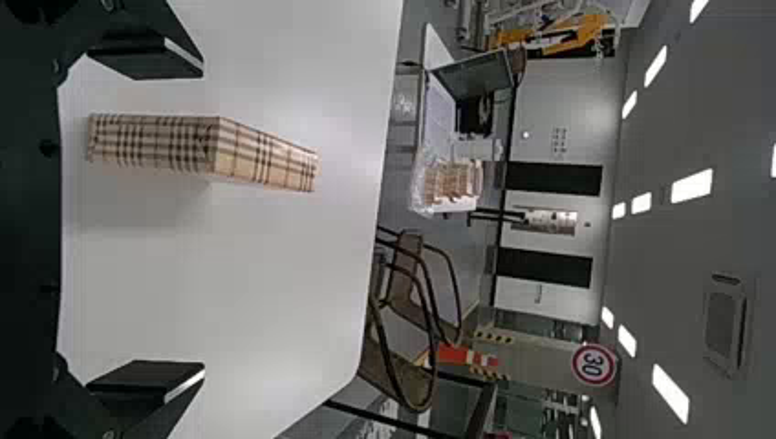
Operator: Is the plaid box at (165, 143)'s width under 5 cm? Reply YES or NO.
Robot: YES.
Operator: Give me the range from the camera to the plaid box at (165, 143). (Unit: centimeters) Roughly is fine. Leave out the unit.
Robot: 22
